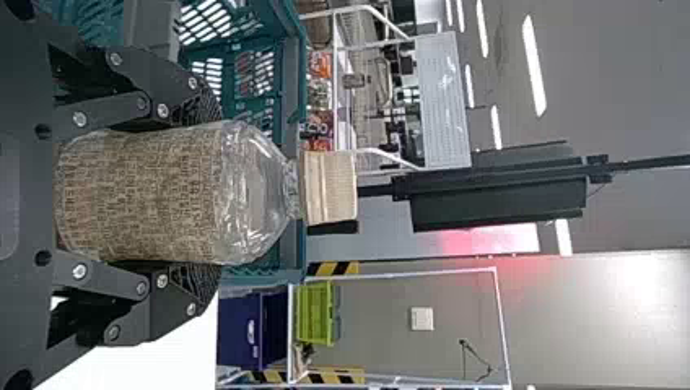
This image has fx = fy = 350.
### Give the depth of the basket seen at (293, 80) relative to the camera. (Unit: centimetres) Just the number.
60.0

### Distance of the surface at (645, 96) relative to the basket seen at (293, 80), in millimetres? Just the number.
2994

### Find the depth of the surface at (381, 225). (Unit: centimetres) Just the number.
230.0

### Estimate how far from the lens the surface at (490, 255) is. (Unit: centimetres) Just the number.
211.3

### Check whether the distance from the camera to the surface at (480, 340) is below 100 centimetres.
No

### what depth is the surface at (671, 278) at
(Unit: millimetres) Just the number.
1855

